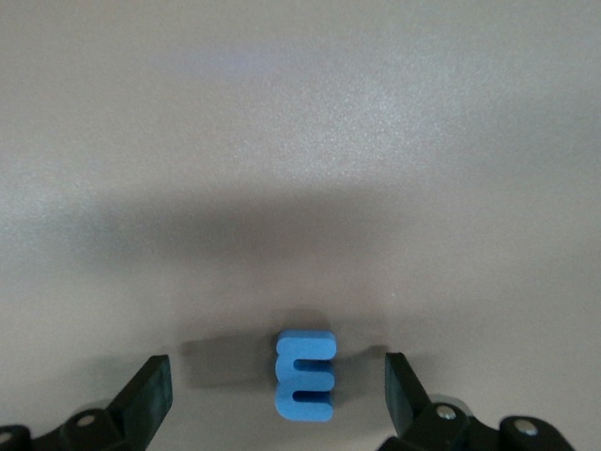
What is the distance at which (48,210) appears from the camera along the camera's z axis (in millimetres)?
145

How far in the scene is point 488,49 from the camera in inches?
5.33

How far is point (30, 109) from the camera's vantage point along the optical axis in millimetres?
139

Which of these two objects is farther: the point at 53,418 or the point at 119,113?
the point at 53,418

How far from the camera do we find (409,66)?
137mm

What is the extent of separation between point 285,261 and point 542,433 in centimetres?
9.7

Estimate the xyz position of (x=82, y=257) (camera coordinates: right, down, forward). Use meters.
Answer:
(-0.091, 0.013, 0.149)

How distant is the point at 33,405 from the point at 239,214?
0.127 meters

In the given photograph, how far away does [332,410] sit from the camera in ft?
0.493

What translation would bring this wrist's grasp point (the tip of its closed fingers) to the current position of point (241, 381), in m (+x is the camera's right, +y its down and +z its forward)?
(-0.016, 0.007, -0.006)

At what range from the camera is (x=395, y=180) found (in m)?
0.144

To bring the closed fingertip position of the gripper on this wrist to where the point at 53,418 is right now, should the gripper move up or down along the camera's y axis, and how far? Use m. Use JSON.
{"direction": "down", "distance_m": 0.026}

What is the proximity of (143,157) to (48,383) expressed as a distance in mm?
110

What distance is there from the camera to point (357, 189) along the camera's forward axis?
14.4 cm

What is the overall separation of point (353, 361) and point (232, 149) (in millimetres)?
102

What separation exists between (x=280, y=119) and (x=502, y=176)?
90 millimetres

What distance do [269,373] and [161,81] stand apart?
4.99 inches

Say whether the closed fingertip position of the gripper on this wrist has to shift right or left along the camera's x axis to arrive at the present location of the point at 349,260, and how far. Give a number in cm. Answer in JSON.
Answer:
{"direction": "right", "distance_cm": 3.0}

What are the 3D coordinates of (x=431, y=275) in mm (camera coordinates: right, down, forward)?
(53, 20, 149)

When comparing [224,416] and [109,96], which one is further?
[224,416]

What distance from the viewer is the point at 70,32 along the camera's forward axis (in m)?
0.135

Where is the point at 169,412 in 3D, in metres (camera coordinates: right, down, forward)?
(-0.059, 0.082, 0.161)

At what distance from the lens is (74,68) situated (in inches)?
5.38

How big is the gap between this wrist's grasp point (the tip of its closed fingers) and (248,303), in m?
0.033
